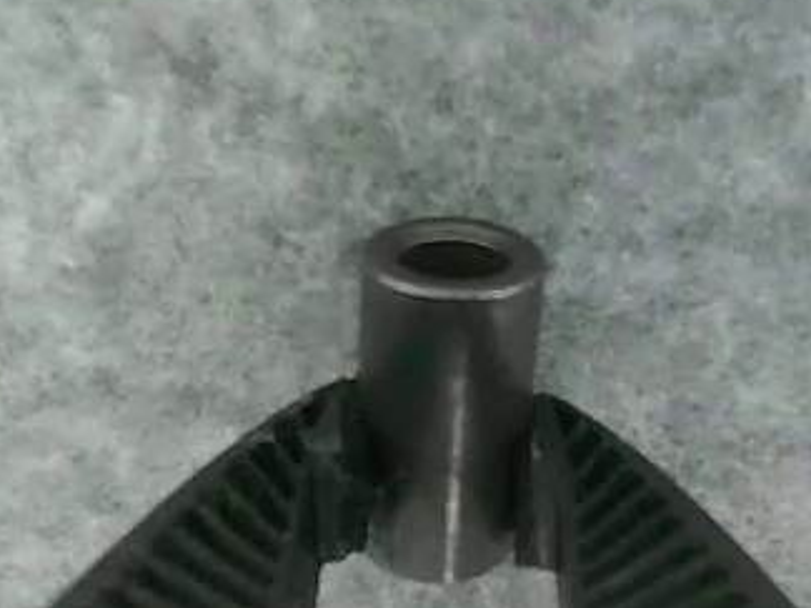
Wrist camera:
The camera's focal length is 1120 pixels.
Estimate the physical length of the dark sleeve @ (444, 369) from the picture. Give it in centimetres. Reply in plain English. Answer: I'd put the dark sleeve @ (444, 369) at 4.1 cm.
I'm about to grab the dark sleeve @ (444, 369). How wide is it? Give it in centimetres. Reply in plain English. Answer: Looks like 1.8 cm.
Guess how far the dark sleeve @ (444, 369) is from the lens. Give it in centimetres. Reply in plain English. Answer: Estimated at 11.4 cm.
